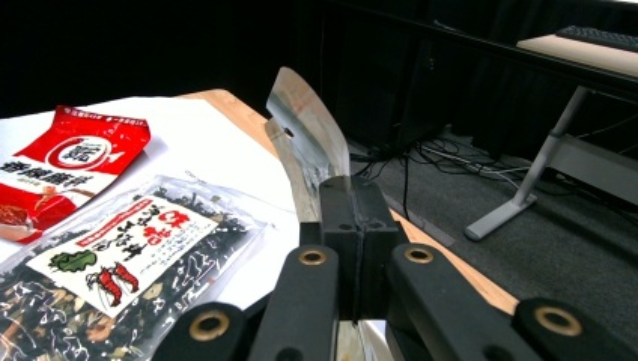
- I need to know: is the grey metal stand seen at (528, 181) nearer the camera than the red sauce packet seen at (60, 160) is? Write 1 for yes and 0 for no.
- 0
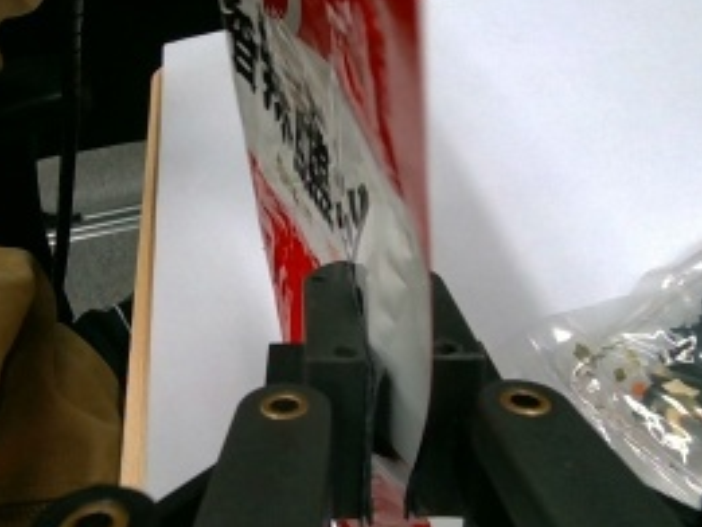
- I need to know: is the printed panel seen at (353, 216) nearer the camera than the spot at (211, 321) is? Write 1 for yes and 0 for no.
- 1
